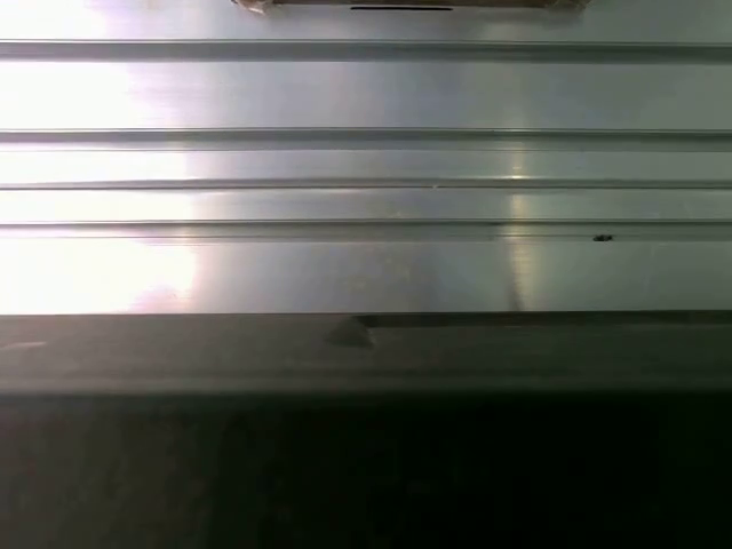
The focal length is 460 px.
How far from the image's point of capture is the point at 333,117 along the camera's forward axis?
198 mm

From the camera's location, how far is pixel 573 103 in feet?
0.656

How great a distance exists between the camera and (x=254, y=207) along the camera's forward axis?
0.200m

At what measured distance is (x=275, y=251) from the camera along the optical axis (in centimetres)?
20.6

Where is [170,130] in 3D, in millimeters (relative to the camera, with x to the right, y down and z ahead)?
(-84, -64, 196)

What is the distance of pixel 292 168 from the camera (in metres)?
0.200

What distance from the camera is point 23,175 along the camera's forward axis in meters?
0.196

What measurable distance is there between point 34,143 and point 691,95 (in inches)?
11.48

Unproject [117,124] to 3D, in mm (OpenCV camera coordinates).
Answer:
(-107, -67, 195)

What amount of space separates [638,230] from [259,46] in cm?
19.1

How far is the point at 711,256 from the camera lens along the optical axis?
0.688 feet

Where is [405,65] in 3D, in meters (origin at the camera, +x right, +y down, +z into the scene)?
(0.018, -0.094, 0.198)

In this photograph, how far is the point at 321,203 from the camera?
0.201 m

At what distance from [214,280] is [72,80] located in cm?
10.6

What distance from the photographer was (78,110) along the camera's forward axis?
0.195 meters

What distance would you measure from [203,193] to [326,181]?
0.055 metres

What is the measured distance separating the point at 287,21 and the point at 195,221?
9.7 centimetres

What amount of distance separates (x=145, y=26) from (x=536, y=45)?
0.172 metres
